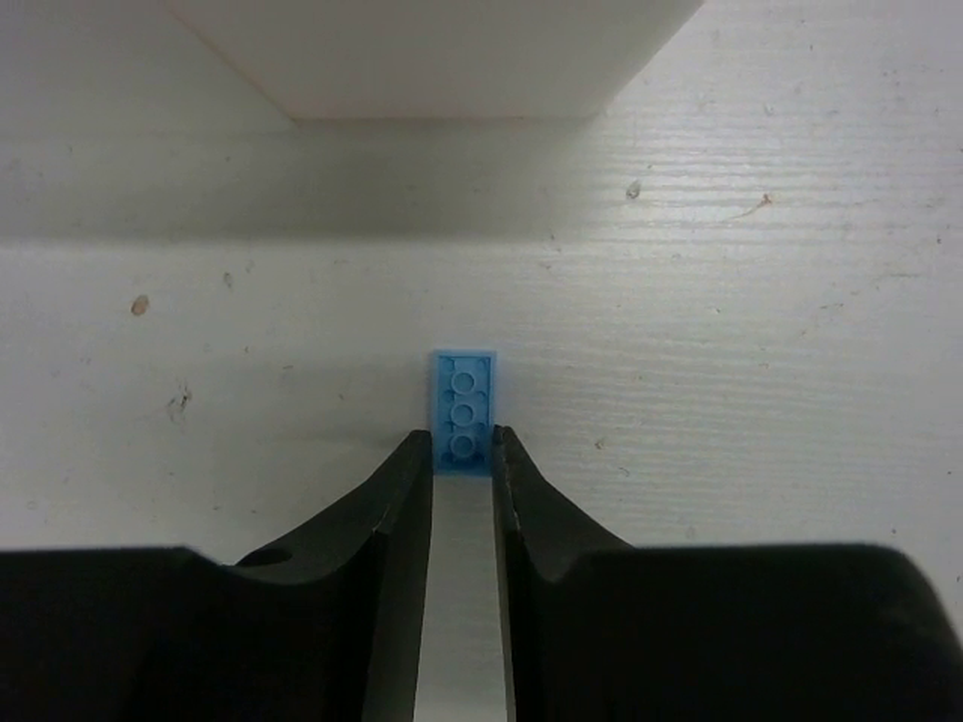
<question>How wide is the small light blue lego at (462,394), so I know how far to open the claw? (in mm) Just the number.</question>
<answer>15</answer>
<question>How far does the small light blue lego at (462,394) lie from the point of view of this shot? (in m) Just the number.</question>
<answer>0.151</answer>
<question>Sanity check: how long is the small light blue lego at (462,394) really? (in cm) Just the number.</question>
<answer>3.1</answer>
